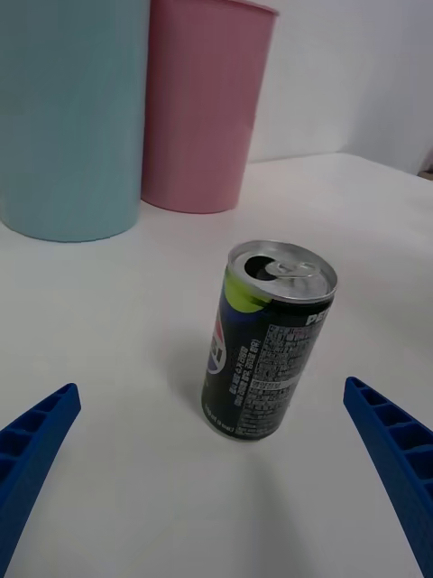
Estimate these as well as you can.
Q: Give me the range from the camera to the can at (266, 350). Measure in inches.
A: 6.4 inches
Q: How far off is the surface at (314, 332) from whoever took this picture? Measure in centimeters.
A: 16.4 centimeters
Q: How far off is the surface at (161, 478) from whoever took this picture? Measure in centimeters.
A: 17.8 centimeters
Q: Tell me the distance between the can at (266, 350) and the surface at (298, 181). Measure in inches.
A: 21.6 inches
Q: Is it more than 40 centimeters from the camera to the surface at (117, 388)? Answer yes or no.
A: no
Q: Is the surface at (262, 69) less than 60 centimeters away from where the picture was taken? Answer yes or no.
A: yes
